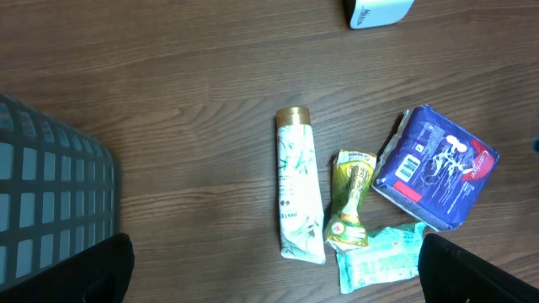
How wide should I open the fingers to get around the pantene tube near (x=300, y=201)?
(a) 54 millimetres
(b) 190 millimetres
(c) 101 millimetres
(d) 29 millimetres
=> (a)
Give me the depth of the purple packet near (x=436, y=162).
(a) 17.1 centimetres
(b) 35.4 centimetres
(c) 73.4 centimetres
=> (b)
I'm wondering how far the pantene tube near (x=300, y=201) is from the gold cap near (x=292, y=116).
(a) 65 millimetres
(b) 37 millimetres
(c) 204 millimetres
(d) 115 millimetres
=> (d)
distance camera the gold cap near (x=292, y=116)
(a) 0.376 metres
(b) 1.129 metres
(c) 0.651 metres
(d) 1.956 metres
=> (a)
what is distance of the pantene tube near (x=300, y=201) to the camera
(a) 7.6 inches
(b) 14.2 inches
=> (b)
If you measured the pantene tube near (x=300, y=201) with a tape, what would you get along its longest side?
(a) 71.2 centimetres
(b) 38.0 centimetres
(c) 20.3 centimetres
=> (c)
